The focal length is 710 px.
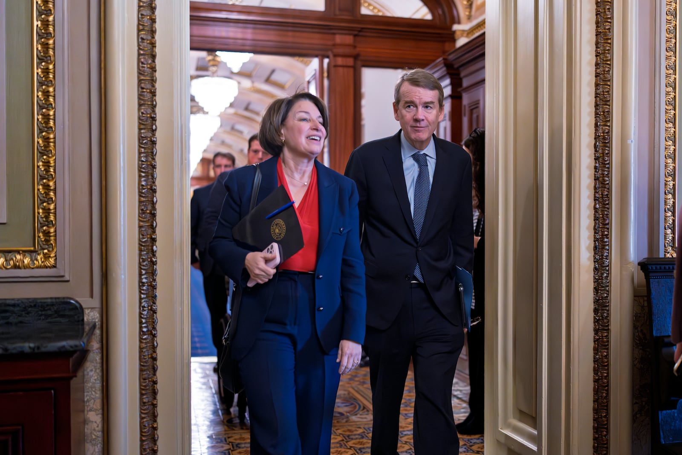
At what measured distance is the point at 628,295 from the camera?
2988mm

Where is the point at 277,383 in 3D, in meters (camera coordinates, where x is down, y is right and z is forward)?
(0.53, -0.21, 2.39)

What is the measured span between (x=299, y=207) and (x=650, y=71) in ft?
5.41

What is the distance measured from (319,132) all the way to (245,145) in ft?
65.0

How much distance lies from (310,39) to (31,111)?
5.23 m

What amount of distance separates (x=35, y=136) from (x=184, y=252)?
0.61m

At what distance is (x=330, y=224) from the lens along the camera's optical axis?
252 centimetres

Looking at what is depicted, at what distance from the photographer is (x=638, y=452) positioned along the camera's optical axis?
3.00 meters

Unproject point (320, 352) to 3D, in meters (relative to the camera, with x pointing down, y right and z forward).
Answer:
(0.44, -0.07, 2.50)

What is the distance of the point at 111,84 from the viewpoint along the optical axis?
7.66 ft

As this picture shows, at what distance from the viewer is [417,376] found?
293cm

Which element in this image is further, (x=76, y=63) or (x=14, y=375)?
(x=76, y=63)

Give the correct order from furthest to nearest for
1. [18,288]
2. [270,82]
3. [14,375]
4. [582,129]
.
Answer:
[270,82], [582,129], [18,288], [14,375]

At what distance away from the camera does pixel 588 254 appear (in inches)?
117

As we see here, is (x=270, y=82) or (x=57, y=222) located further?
(x=270, y=82)

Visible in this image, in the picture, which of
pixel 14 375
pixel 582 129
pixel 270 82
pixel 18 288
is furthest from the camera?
pixel 270 82

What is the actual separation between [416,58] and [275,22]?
1.57 m

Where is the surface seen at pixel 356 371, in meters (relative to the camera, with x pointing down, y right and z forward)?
(1.29, 0.14, 6.39)

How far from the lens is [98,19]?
7.70ft

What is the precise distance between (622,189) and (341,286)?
128 cm

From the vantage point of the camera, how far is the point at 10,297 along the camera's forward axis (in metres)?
2.25

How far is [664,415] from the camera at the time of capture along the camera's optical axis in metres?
2.80

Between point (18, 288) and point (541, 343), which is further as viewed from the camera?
point (541, 343)
